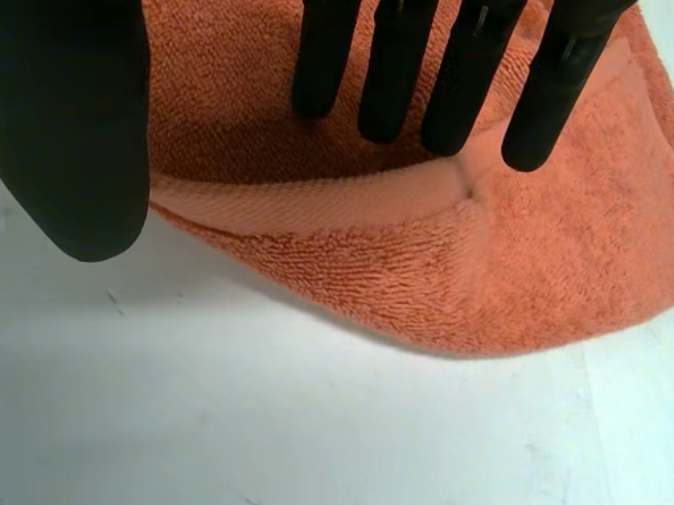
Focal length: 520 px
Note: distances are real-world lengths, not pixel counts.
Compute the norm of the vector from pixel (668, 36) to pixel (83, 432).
~48.4 cm

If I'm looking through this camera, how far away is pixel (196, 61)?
The depth is 16.0 cm.

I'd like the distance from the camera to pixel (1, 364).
It's 11.5 cm away.

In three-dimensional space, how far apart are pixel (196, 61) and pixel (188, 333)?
Looks like 8.5 cm.

